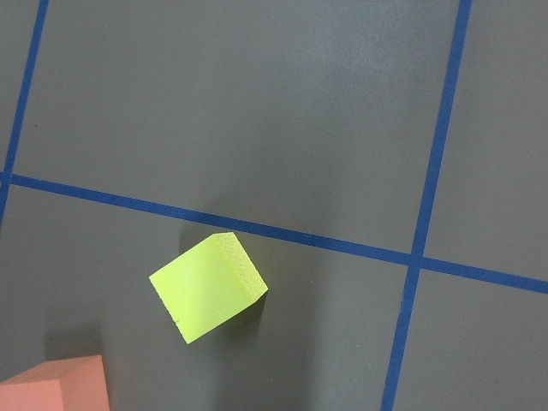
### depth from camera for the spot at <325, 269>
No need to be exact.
~35 cm

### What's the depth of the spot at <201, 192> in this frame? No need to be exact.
~37 cm

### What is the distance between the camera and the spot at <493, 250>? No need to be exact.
~33 cm

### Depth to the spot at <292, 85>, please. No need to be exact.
~36 cm

